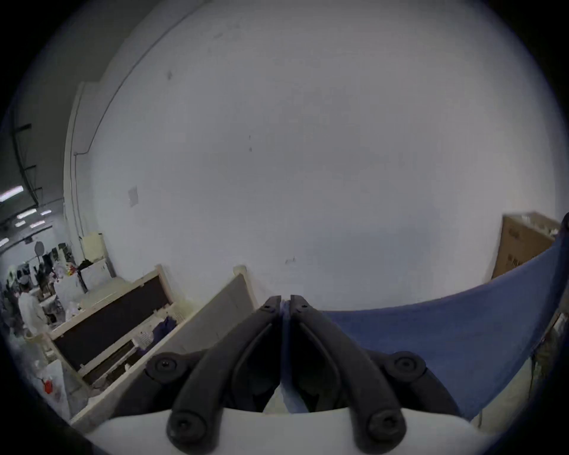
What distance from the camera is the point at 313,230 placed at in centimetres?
72.7

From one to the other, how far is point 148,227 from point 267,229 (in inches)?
45.45

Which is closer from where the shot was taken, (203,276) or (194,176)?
(194,176)

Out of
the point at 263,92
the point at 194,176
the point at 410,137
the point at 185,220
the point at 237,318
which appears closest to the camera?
the point at 410,137

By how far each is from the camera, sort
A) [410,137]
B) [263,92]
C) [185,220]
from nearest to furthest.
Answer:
[410,137] < [263,92] < [185,220]

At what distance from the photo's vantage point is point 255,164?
72.1 centimetres

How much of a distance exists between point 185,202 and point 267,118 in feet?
2.243

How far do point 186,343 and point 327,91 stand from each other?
3.607ft

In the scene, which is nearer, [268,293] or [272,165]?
[272,165]

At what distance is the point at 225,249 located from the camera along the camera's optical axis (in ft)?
2.985

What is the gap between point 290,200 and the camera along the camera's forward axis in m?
0.720

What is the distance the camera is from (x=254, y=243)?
0.840 m

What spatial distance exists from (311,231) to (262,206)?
0.826 ft

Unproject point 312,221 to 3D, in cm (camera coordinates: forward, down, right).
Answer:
(71.6, -2.9, 11.9)

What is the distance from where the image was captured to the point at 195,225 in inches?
36.90

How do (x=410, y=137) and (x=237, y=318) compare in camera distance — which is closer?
(x=410, y=137)

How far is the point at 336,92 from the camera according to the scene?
519mm

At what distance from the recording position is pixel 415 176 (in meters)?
0.523

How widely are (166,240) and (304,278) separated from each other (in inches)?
41.47

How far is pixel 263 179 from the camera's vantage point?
2.399ft

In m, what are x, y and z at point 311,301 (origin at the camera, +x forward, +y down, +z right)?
(0.829, 0.388, 0.143)

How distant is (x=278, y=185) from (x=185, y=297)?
4.047 ft

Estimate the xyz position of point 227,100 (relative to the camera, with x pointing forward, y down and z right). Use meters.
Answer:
(0.660, -0.645, -0.290)
